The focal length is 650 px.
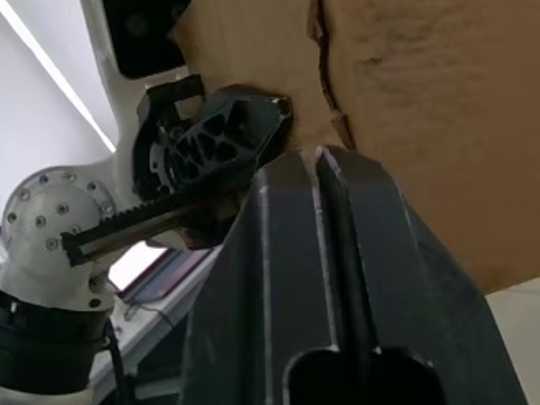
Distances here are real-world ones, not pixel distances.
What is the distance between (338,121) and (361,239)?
0.06 meters

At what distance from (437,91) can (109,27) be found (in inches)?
5.59

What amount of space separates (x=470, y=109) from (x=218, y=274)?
0.278 feet

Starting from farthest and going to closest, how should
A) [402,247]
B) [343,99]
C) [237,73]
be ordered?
[237,73], [343,99], [402,247]

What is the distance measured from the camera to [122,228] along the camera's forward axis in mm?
207

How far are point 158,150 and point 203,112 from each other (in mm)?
48

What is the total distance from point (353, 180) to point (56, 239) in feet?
0.79

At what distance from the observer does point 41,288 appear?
0.964 feet

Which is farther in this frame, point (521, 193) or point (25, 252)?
point (25, 252)

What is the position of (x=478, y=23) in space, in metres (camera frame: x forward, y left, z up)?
(0.135, -0.045, 0.038)

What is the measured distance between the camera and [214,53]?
0.21 meters

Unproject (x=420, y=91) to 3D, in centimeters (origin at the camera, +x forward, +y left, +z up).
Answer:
(13.0, -3.1, 2.3)

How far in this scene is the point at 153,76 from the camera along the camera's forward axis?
241 millimetres

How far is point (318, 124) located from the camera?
5.41 inches

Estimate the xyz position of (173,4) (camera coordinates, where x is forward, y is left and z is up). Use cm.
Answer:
(23.4, 3.6, 7.4)

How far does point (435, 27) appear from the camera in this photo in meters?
0.13

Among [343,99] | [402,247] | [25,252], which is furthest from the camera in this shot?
[25,252]

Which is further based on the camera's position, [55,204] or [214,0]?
[55,204]

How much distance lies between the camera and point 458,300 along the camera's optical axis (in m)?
0.07

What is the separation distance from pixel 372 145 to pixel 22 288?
0.711ft

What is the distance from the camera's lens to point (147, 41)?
236 millimetres

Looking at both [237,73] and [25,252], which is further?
[25,252]

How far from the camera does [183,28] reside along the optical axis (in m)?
0.23
